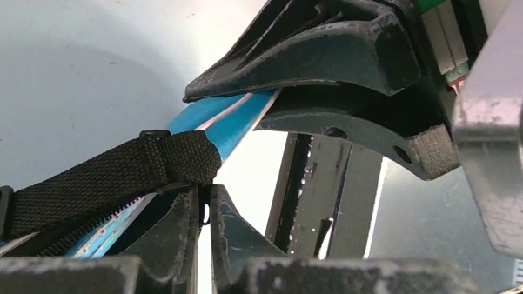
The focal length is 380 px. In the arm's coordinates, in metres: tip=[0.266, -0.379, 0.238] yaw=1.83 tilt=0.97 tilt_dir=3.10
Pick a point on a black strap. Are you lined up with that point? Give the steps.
Black strap: pixel (157, 161)
Going straight down, the gripper lands at: (115, 170)
Offset right in the picture: about -0.020 m (as if seen from straight overhead; perspective puts the point's pixel right of the landing spot)
Offset up in the picture: about 0.011 m
Picture right, in the arm's axes = (cos(yaw), sin(yaw)) = (cos(1.83), sin(1.83)) = (-0.256, 0.967)
Picture up, in the arm's axes = (-sin(yaw), cos(yaw)) = (-0.967, -0.256)
Move = offset right * picture right + offset up * picture up = -0.020 * (-0.256, 0.967) + 0.011 * (-0.967, -0.256) = (-0.006, -0.022) m
Target = tip + move = (0.266, -0.379) + (-0.006, -0.022) = (0.260, -0.401) m
Distance to move = sqrt((-0.006)^2 + (-0.022)^2) = 0.023 m
Lined up (within 0.02 m)? 0.023 >= 0.02, so no
